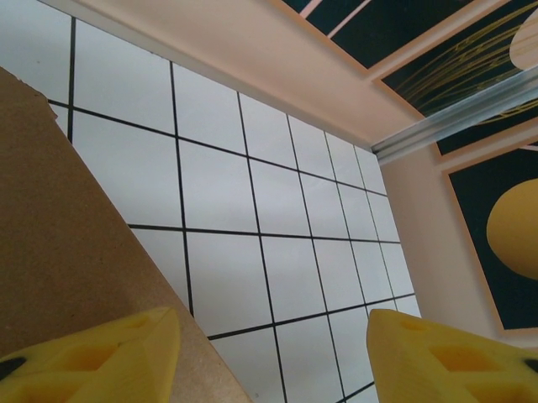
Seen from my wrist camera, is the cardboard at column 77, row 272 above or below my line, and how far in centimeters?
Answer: Up 0.6 cm
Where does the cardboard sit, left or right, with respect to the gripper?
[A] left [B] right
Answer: A
